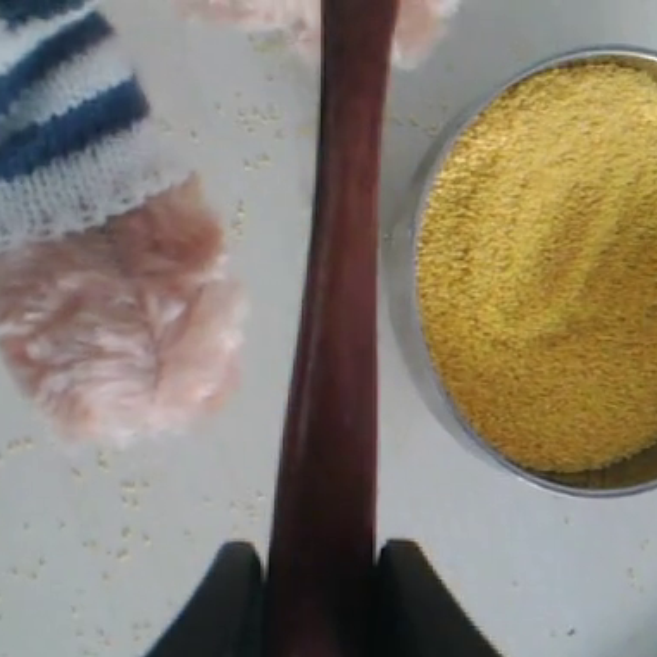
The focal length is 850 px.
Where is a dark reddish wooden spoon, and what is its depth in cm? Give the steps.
Pixel: (323, 525)
Endpoints: (293, 373), (377, 379)
Size in the image = sqrt((377 - 293)^2 + (379 - 373)^2) = 84 px
Physical size ≈ 1.1 cm
Depth = focal length * physical size / size in the image = 850 * 1.1 / 84 = 11.1 cm
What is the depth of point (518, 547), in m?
0.34
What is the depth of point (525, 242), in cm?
28.0
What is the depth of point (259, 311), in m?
0.30
